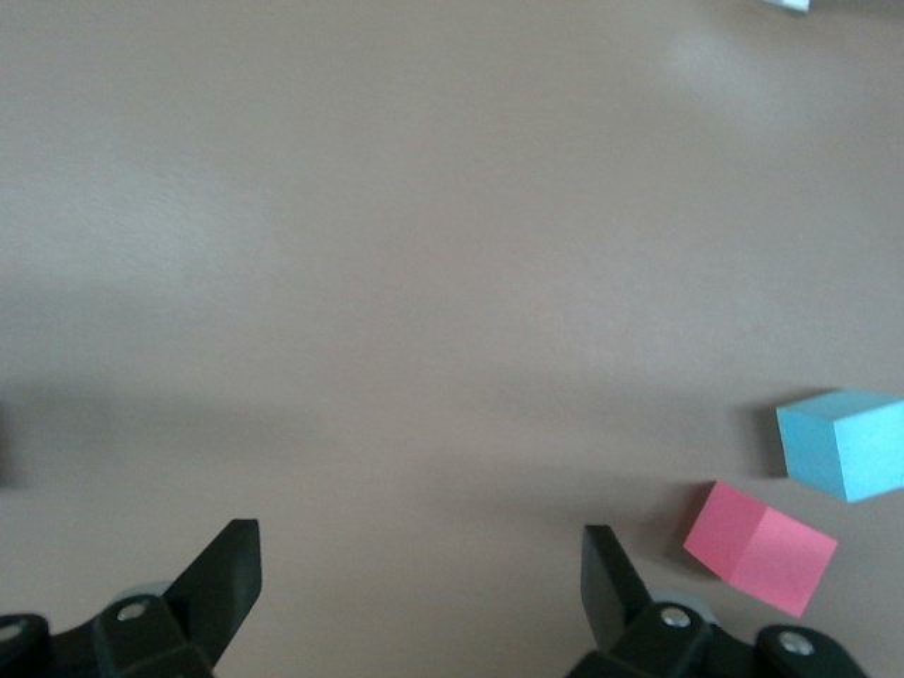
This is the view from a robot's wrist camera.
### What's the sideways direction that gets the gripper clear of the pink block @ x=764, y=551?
left

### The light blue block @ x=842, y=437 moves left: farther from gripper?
No

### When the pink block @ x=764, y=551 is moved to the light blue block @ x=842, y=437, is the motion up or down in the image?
up

